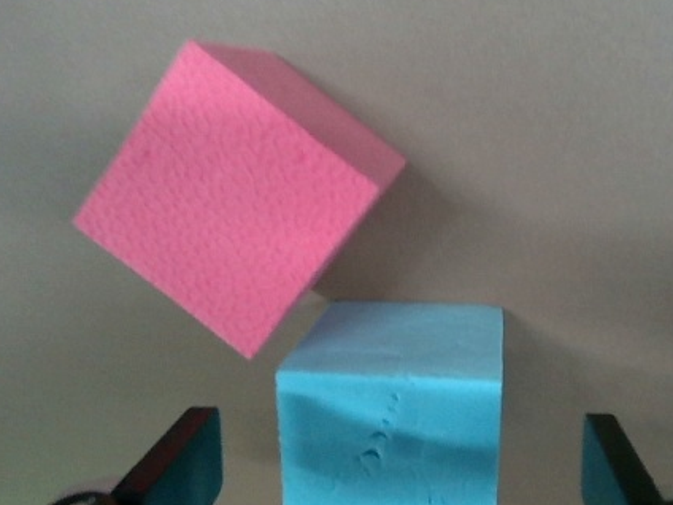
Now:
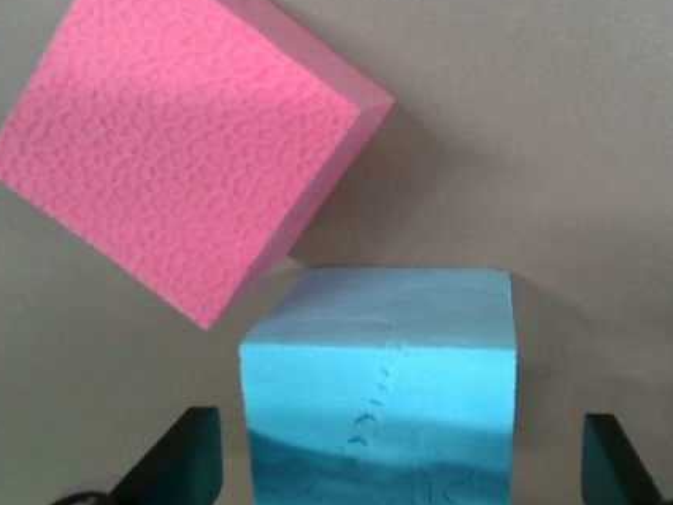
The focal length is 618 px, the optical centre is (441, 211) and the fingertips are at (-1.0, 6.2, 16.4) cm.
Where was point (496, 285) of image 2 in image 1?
[490, 321]
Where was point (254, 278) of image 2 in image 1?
[288, 316]
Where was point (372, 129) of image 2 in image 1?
[387, 187]
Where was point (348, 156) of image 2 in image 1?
[366, 213]
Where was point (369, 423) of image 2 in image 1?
[380, 439]
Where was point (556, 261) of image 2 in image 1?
[545, 297]
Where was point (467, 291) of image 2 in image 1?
[465, 327]
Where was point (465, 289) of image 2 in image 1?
[464, 325]
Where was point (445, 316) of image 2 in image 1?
[444, 351]
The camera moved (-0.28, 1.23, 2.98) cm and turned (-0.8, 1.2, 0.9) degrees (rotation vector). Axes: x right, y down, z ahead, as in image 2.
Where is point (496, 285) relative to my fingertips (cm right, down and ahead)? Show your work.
In image 1: (490, 321)
Lens distortion: small
Corrected for the turn = (490, 321) rotated by (0.8, -1.2, -0.9) degrees = (479, 311)
Parallax in y = 311 − 285 = 26 px
Pixels from centre = 311 − 211 = 100 px
Depth = (focal length × move down − pixels from centre × move ahead) ÷ parallax = (618 × 1.23 − 100 × 2.98) ÷ 26 = (760.14 − 298) ÷ 26 = 462.14 ÷ 26 = 17.8 cm
Right of the camera = (x − centre x) × depth ÷ focal length = (496 − 441) × 17.8 ÷ 618 = 1.6 cm
Down from the camera = (y − centre y) × depth ÷ focal length = (285 − 211) × 17.8 ÷ 618 = 2.1 cm
Offset = (right, down, depth) − fingertips = (1.6, 2.1, 17.8) − (-1.0, 6.2, 16.4) = (2.6, -4.1, 1.4) cm
Would closing now pinch that exact spot? no
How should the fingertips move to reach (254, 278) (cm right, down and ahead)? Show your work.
In image 1: (288, 316)
Lens distortion: small
Corrected for the turn = (288, 316) rotated by (0.8, -1.2, -0.9) degrees = (276, 310)
Parallax in y = 310 − 278 = 32 px
Pixels from centre = 310 − 211 = 99 px
Depth = (focal length × move down − pixels from centre × move ahead) ÷ parallax = (618 × 1.23 − 99 × 2.98) ÷ 32 = (760.14 − 295.02) ÷ 32 = 465.12 ÷ 32 = 14.5 cm
Right of the camera = (x − centre x) × depth ÷ focal length = (254 − 441) × 14.5 ÷ 618 = -4.4 cm
Down from the camera = (y − centre y) × depth ÷ focal length = (278 − 211) × 14.5 ÷ 618 = 1.6 cm
Offset = (right, down, depth) − fingertips = (-4.4, 1.6, 14.5) − (-1.0, 6.2, 16.4) = (-3.4, -4.6, -1.9) cm
Would closing now pinch that exact spot? no
